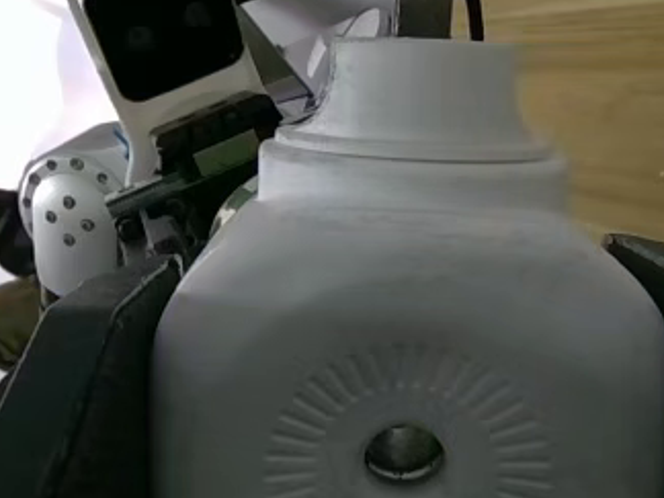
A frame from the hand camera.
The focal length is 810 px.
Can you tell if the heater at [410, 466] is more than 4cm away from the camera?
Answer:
yep
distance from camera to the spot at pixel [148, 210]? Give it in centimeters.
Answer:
21.7cm
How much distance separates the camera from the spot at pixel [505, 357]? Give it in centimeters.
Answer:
7.9cm
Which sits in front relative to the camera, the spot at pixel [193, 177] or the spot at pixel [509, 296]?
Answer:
the spot at pixel [509, 296]
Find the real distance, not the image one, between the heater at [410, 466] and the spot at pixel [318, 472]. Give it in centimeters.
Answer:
1.0cm
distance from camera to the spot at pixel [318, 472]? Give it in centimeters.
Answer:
8.4cm
